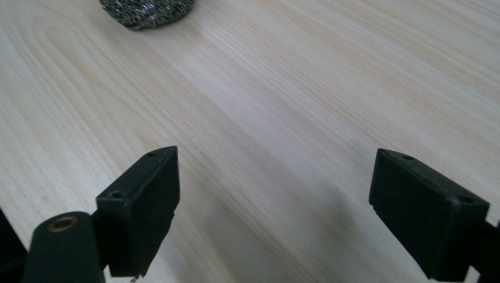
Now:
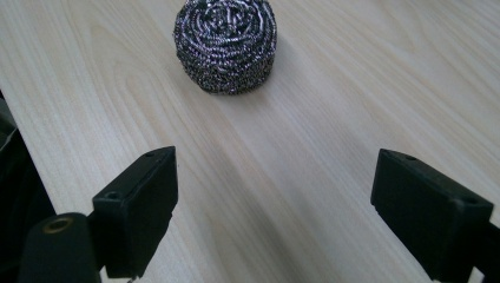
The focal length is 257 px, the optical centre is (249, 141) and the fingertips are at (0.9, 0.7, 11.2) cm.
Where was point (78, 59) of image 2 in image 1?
out of view
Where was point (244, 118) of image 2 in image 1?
[182, 54]
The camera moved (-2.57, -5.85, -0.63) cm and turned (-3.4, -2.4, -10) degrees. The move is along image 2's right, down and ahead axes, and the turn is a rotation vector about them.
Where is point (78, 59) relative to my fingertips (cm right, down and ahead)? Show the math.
Same point in image 1: out of view, so can't triangulate
Estimated depth ≈ 17.0 cm
Right of the camera = (x - centre x) · depth / focal length = (78 - 249) · 17.0 / 257 = -11.3 cm
Down from the camera = (y - centre y) · depth / focal length = (59 - 141) · 17.0 / 257 = -5.4 cm
From the fingertips = (right, down, depth) - fingertips = (-11.3, -5.4, 17.0) - (0.9, 0.7, 11.2) = (-12.2, -6.1, 5.8) cm
Between the fingers? no
